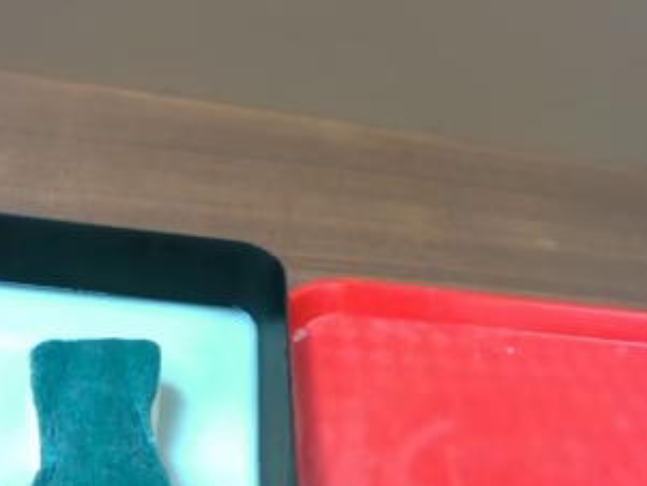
* **point [633, 454] vs point [203, 61] closest:** Point [633, 454].
* **nearer the camera, point [246, 160] or point [372, 422]:** Point [372, 422].
* **viewer distance to point [338, 188]:** 20.5 inches.
* **closest between point [162, 459] and point [198, 282]:** Point [162, 459].
* **range point [162, 459] to point [203, 61]:** 15.4 inches.
